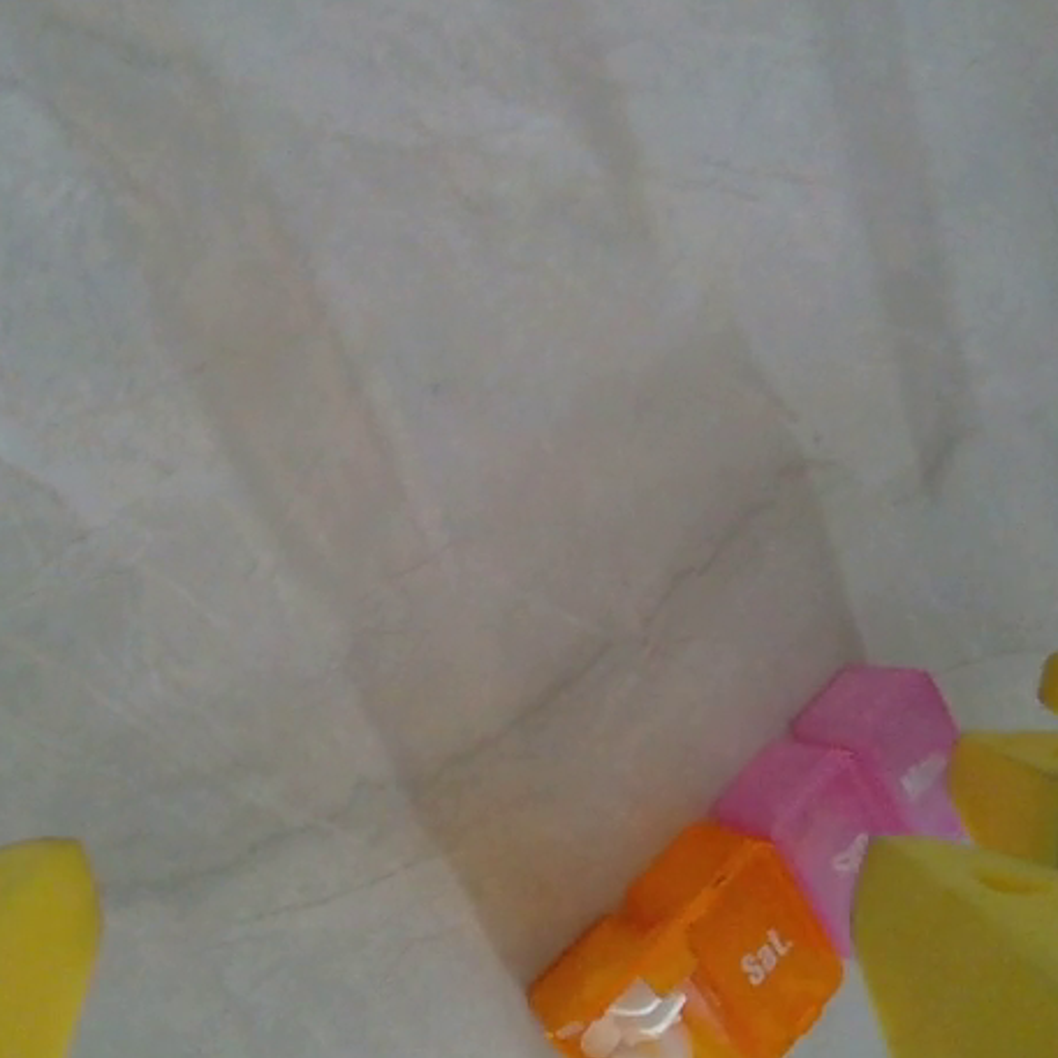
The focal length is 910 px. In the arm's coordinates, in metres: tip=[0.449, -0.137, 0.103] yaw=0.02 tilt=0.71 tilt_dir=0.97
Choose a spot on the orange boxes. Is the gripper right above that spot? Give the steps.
Orange boxes: at (739, 938)
Going straight down, the gripper lands at: (274, 779)
Error right in the image ≈ 0.085 m
Error up in the image ≈ -0.034 m
Image right, in the arm's axes = (cos(yaw), sin(yaw)) = (cos(0.02), sin(0.02)) = (1.000, 0.020)
Image up, in the arm's axes = (-sin(yaw), cos(yaw)) = (-0.020, 1.000)
Move = error right × image right + error up × image up = 0.085 × (1.000, 0.020) + (-0.034) × (-0.020, 1.000) = (0.086, -0.032) m
Target = tip + move = (0.449, -0.137) + (0.086, -0.032) = (0.535, -0.169) m
Distance to move = √(0.086² + (-0.032)²) = 0.092 m
Lined up (within 0.02 m)? 0.092 ≥ 0.02, so no
